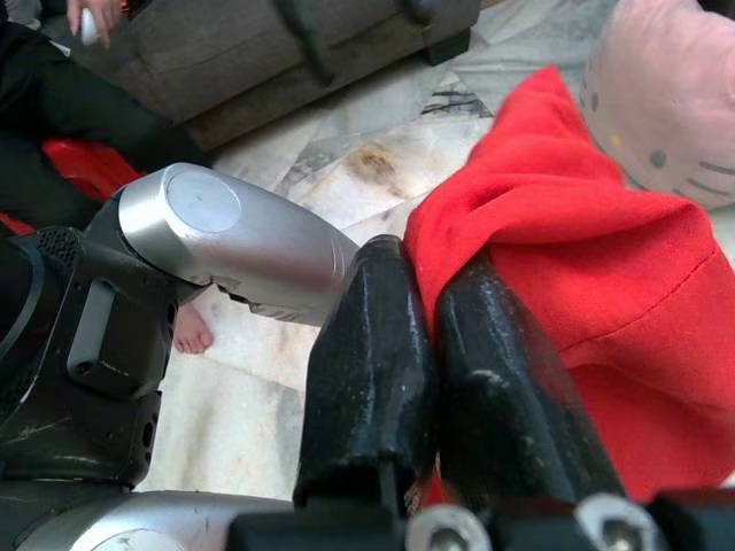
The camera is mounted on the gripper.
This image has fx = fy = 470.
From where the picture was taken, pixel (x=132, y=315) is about 10 inches away.
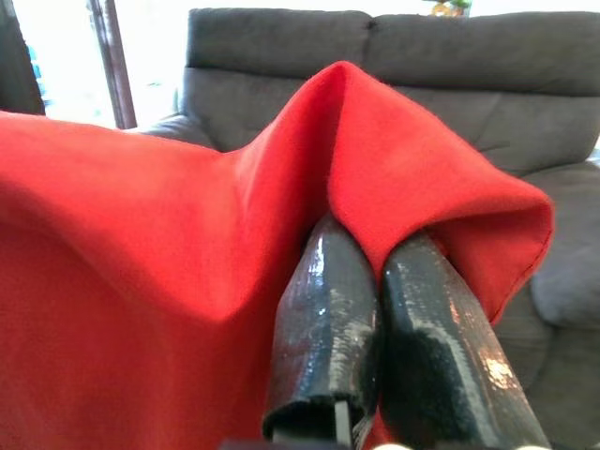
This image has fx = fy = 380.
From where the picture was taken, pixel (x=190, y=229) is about 3 inches away.
